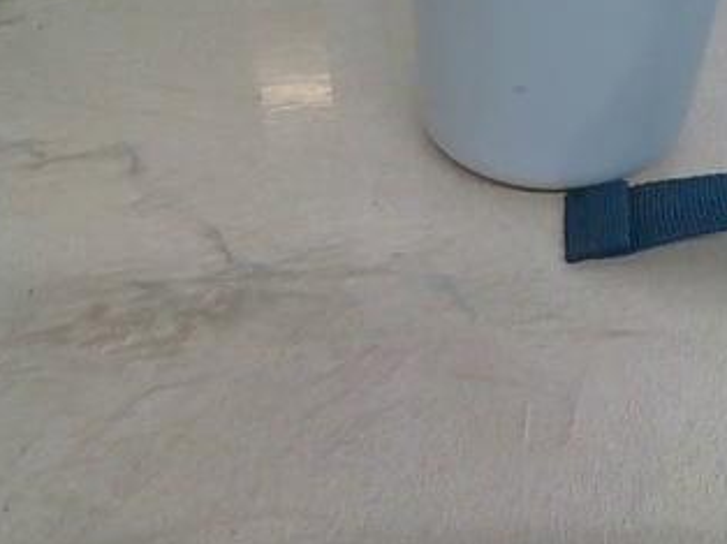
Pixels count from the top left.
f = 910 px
- Given point (31, 186) and point (383, 17), return the one closer to the camera.
= point (31, 186)
- Given point (661, 510) and point (339, 230), return the one closer to the camera.
= point (661, 510)
- Given point (380, 408) and point (38, 251), return the one closer to the camera.
= point (380, 408)
- does point (52, 172) sit further than 200 millimetres away from the lens
(Y/N)
= Y
